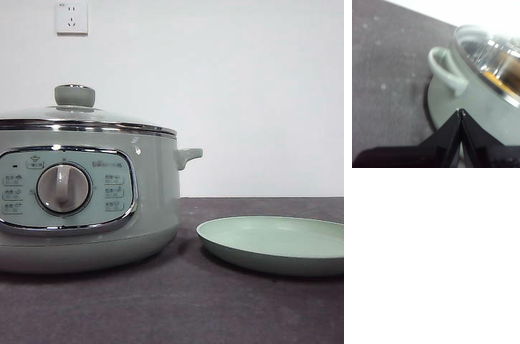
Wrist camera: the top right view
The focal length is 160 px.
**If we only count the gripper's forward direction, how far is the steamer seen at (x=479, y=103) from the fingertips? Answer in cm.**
5.8 centimeters

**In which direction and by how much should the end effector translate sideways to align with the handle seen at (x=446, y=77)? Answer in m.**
left: 0.017 meters

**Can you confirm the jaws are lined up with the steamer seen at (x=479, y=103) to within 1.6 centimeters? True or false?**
false

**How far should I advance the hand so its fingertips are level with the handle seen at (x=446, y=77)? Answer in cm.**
6.6 centimeters

